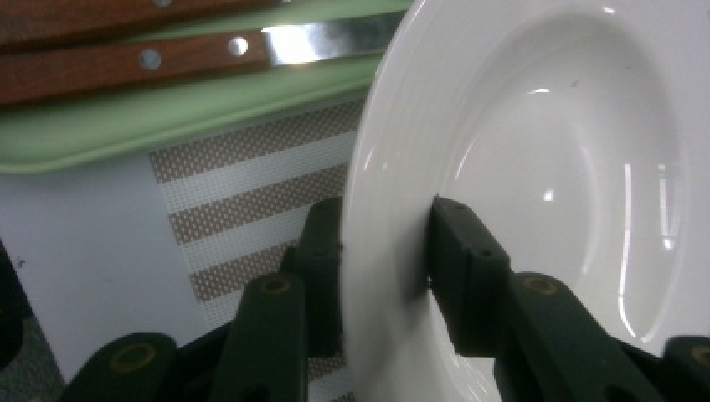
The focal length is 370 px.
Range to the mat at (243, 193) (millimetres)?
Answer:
136 mm
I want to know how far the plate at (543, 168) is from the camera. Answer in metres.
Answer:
0.151 m
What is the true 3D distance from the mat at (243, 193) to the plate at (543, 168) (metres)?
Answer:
0.121 m
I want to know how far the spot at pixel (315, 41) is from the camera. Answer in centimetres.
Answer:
13.2 cm
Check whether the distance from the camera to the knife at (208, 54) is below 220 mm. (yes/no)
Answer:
yes
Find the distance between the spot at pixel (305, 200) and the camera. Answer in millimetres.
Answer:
143 mm
